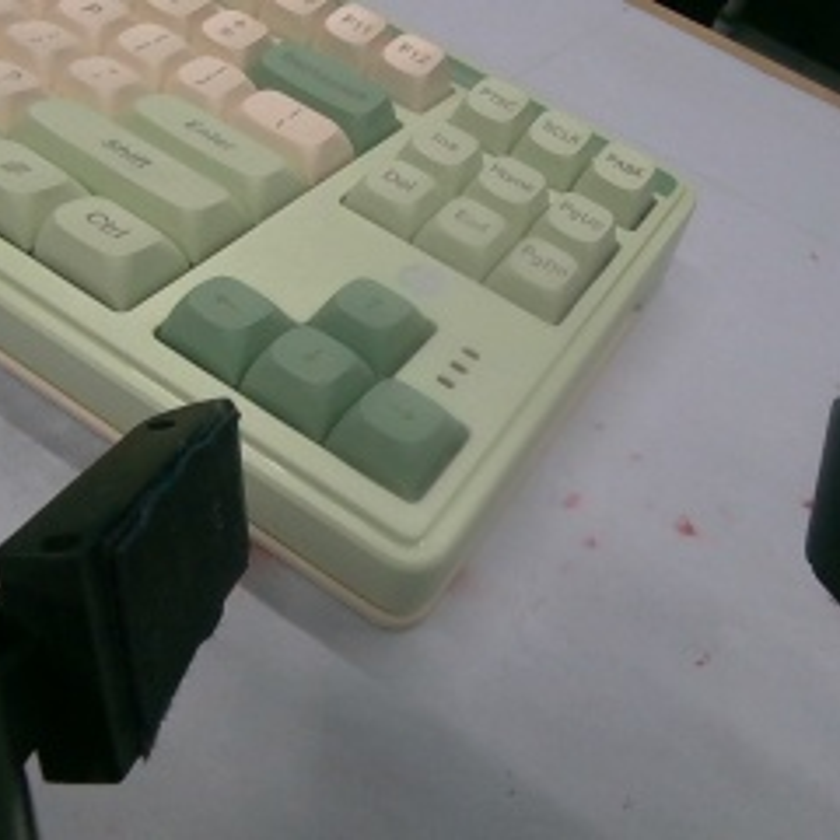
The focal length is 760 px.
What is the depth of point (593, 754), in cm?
13.3
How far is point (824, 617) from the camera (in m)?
0.169
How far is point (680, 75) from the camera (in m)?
0.358
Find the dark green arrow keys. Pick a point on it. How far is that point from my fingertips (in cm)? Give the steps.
Where the fingertips would meet: pixel (527, 464), depth ≈ 11.2 cm
Dark green arrow keys: pixel (309, 369), depth ≈ 13.2 cm
Forward = object depth − fingertip depth = 13.2 − 11.2 = 2.0 cm
Right of the fingertips ≈ -3.6 cm
Down from the fingertips ≈ -1.5 cm
Total distance = √(forward² + right² + down²) = √(2.0² + (-3.6)² + (-1.5)²) = 4.4 cm
